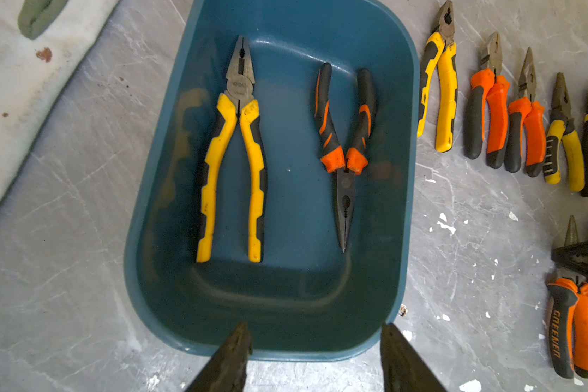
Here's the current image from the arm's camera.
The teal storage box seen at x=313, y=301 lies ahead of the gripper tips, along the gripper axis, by 7.9cm.
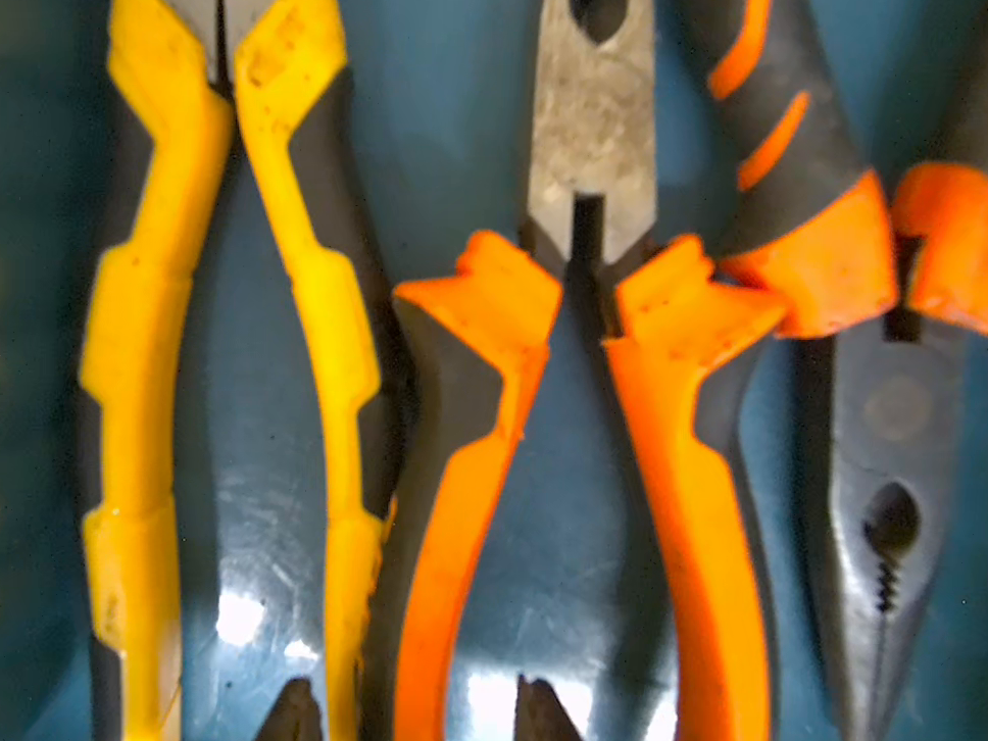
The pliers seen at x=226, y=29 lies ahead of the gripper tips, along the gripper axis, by 4.0cm.
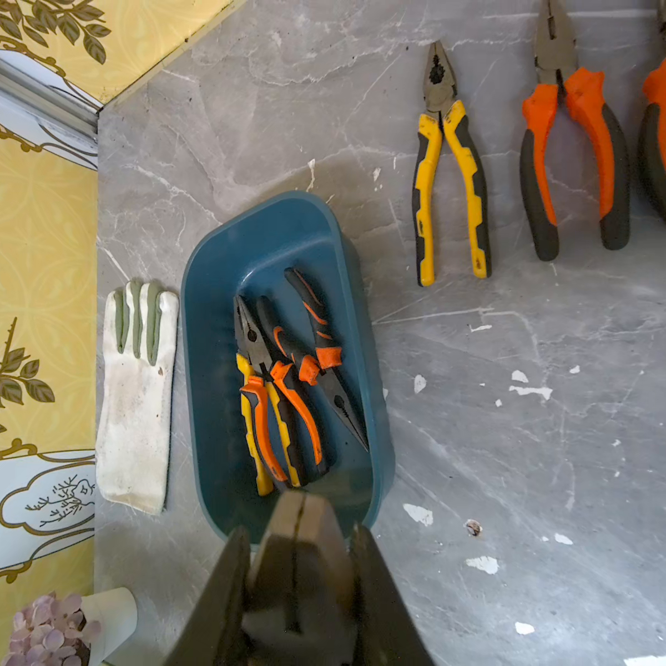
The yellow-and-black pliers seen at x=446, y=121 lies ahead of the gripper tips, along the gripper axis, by 25.0cm.
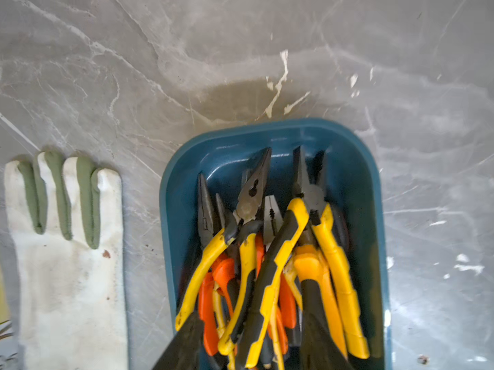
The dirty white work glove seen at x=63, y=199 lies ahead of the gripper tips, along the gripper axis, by 15.8cm.
